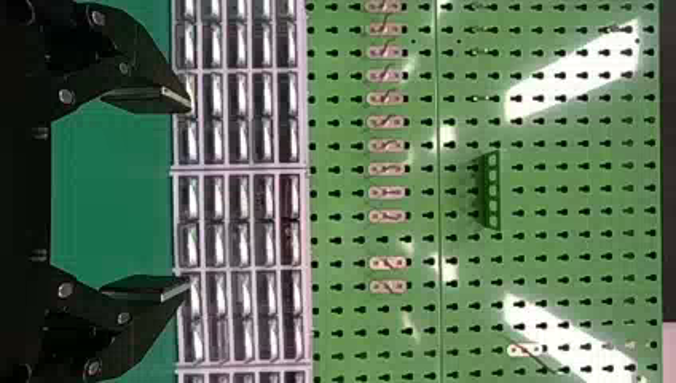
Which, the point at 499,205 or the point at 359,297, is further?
the point at 359,297

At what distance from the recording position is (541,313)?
74.3 centimetres

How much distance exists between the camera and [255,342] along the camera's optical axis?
576mm

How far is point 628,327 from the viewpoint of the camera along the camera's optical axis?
0.747m

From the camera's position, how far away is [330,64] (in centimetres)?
73.0

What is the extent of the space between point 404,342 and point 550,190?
45.7 centimetres

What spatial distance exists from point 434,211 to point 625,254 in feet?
1.438

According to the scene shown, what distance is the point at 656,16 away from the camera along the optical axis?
0.748m

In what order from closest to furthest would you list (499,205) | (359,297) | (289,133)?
(289,133) → (499,205) → (359,297)

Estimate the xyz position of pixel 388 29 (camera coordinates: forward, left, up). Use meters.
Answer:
(0.733, -0.104, 0.353)

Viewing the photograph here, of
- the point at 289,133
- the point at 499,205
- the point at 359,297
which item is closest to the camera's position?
the point at 289,133

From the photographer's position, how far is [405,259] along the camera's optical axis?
0.736 metres

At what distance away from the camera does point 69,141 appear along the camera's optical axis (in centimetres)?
37.3

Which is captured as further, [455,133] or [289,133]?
[455,133]

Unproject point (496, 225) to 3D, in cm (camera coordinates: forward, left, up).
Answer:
(68.8, -31.4, -6.2)

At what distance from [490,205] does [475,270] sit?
0.148 metres

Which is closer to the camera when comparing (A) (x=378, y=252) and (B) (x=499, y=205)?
(B) (x=499, y=205)

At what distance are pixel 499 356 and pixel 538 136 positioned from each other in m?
0.485

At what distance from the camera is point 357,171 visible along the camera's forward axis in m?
0.746

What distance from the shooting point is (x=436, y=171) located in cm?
73.7

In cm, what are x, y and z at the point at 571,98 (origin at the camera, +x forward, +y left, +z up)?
(74.4, -50.6, 21.1)

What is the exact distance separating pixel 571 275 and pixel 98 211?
87.9 centimetres

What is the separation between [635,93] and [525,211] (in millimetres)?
358
